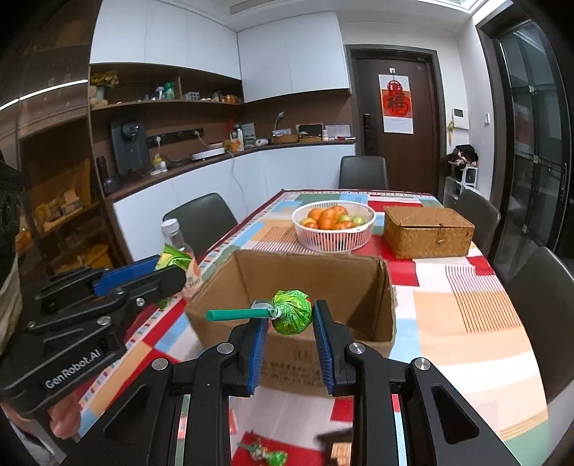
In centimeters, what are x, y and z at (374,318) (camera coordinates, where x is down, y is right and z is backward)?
(10.9, 13.0, -31.0)

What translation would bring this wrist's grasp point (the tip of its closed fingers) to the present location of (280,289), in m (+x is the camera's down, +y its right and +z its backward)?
(0.033, -0.016, -0.227)

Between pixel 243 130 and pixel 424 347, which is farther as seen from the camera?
pixel 243 130

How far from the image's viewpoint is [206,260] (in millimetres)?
618

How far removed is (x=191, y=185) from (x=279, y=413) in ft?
4.165

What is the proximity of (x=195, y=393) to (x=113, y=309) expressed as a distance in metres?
0.057

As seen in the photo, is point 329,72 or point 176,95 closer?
point 176,95

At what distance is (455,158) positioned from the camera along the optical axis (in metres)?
1.559

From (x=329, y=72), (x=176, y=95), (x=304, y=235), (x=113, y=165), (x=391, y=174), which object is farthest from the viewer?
(x=391, y=174)

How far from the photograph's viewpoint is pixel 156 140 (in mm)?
1264

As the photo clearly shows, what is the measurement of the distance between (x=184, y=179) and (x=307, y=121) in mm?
1457

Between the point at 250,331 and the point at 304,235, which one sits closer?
the point at 250,331

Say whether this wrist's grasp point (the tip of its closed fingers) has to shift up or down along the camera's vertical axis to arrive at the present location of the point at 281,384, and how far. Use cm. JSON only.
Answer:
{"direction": "down", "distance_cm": 14.8}

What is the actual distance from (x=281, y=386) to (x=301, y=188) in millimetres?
1964

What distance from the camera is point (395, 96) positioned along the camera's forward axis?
5.641 ft

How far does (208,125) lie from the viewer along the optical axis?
5.944ft

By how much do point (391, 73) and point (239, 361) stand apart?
2639 millimetres

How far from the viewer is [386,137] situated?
1.989 meters

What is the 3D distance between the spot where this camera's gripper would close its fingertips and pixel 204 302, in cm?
18.4

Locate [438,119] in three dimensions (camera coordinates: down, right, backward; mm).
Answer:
(-1310, 1517, -1599)

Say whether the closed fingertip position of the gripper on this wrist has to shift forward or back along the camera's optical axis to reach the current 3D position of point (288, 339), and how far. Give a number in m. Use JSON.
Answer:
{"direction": "forward", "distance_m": 0.059}

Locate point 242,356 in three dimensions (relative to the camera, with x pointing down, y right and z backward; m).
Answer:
(0.041, -0.018, -0.074)

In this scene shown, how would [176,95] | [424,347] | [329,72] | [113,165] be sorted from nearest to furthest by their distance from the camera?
1. [424,347]
2. [113,165]
3. [176,95]
4. [329,72]

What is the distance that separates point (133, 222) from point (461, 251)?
1.282 meters

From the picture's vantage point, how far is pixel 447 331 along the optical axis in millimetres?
306

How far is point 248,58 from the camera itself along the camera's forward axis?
1538mm

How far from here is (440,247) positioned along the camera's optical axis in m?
0.492
